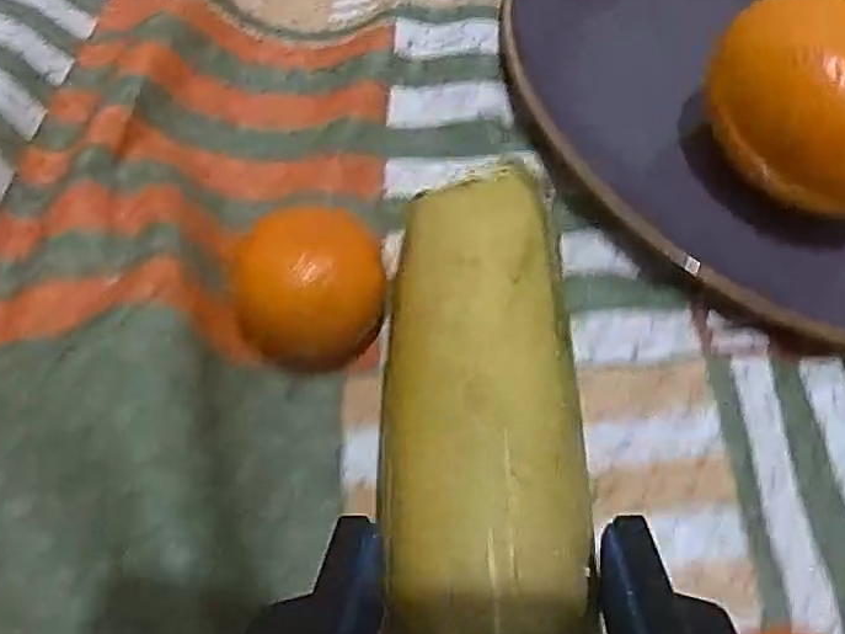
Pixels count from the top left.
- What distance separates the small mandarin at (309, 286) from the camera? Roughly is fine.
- About 151 millimetres
